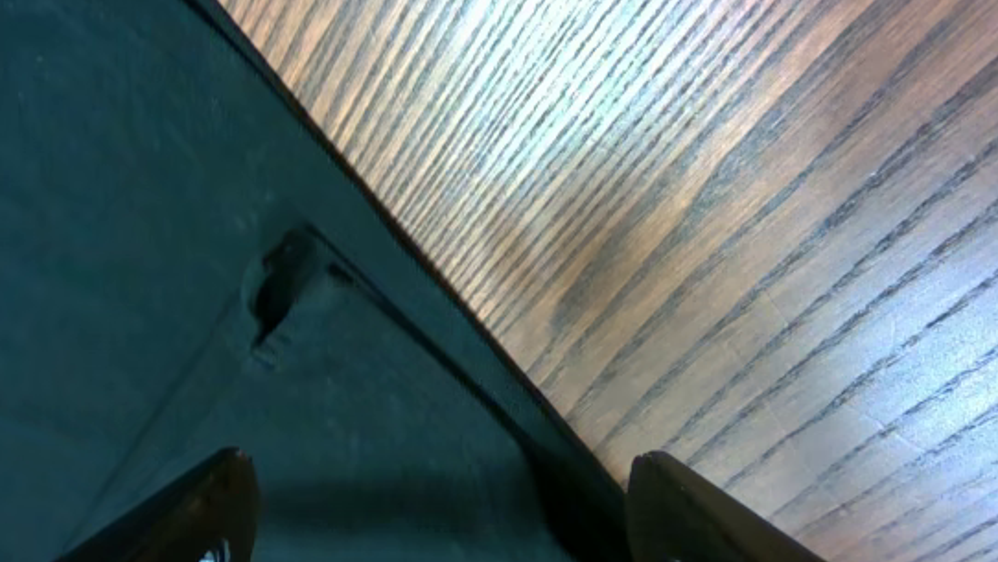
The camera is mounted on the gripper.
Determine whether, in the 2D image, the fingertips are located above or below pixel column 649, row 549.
above
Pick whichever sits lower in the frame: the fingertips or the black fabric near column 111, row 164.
the fingertips
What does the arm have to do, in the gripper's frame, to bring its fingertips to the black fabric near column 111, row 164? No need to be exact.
115 mm left, 17 mm up, 128 mm forward
